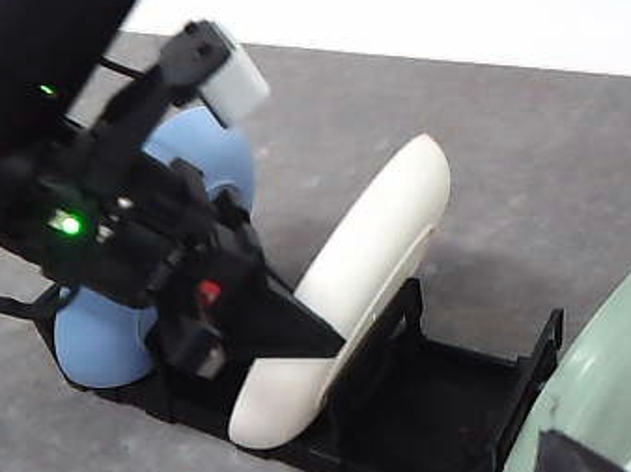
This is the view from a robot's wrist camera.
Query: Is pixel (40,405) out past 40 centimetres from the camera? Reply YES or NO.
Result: YES.
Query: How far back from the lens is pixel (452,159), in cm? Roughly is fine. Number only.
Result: 74
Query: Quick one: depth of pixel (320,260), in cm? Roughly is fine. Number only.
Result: 40
